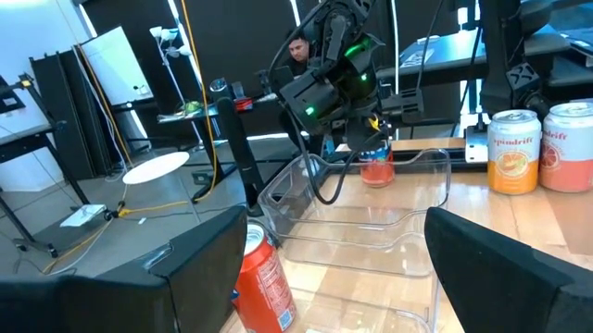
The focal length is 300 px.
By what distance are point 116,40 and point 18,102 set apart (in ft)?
5.508

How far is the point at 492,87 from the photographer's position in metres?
0.494

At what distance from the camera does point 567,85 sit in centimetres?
70.8

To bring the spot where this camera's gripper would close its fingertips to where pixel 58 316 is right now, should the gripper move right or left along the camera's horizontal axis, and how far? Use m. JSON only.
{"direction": "left", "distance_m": 0.040}

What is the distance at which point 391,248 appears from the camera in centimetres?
43.4

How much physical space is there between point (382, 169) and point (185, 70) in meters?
3.853

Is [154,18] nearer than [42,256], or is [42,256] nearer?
[42,256]

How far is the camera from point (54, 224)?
285.3cm

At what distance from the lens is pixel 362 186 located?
0.613 metres

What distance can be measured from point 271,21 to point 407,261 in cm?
318.7

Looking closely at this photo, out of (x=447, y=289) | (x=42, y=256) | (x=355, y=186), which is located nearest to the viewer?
(x=447, y=289)

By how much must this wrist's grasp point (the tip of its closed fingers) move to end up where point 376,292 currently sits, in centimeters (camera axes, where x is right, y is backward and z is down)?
(8.6, -26.1, 13.4)

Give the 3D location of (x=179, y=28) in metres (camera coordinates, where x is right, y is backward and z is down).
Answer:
(-1.436, -3.563, -1.691)

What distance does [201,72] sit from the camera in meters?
3.663

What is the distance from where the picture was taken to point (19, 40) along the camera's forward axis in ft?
11.887

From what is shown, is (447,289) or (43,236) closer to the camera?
(447,289)

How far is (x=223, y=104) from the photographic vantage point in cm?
203.1

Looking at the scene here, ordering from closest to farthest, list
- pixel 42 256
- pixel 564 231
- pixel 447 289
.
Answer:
1. pixel 447 289
2. pixel 564 231
3. pixel 42 256

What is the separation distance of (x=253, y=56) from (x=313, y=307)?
332.7cm

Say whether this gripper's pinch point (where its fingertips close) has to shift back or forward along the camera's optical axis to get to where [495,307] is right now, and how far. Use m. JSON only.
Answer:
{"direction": "back", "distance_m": 0.040}

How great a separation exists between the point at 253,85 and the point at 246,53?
613mm

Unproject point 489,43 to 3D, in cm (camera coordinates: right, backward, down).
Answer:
(29.8, -46.5, -19.8)

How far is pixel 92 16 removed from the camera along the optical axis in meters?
3.965

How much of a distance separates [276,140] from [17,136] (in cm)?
239.9

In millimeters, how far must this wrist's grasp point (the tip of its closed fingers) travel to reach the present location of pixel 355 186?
522

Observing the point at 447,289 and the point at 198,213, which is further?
the point at 198,213

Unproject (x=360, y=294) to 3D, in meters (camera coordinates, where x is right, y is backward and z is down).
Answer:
(0.077, -0.374, 0.157)
